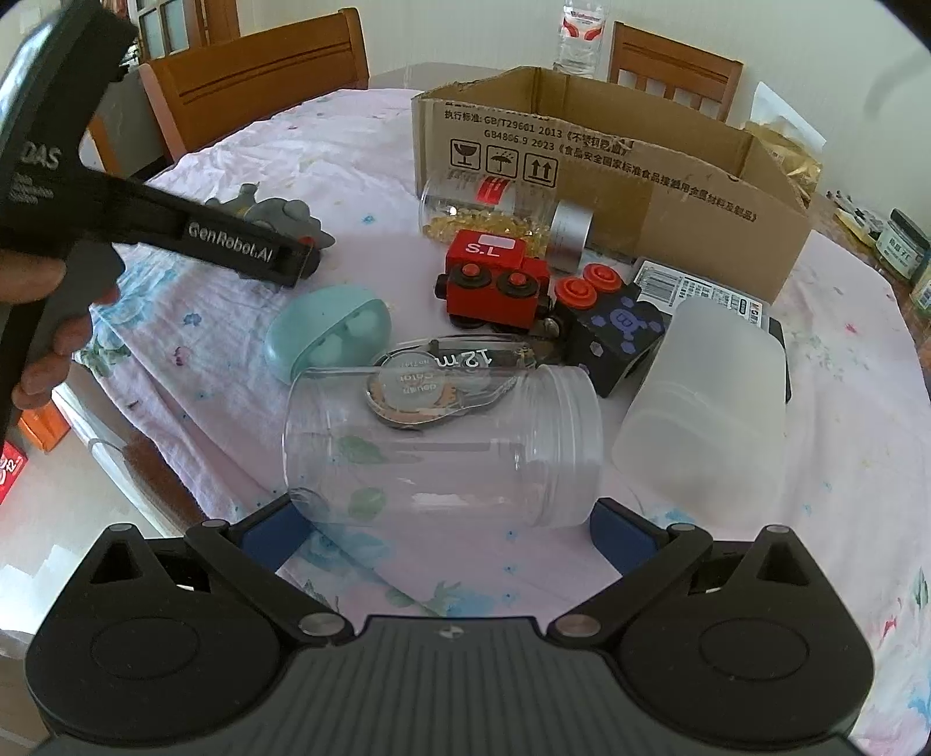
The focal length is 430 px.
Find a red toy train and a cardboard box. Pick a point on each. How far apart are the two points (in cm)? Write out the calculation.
Red toy train: at (489, 282), depth ≈ 18.7 cm
Cardboard box: at (683, 190), depth ≈ 19.2 cm
Gap in the image plane ≈ 12.6 cm
Depth gap = 19.2 − 18.7 = 0.5 cm
Distance = √(gap in the image plane² + depth gap²) = √(12.6² + 0.5²) = 12.6 cm
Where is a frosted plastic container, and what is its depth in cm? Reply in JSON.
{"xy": [703, 429], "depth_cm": 12.9}
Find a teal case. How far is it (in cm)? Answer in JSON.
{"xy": [334, 326], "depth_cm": 17.6}
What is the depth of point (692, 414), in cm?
13.2
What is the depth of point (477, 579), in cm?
13.8
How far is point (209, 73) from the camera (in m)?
0.404
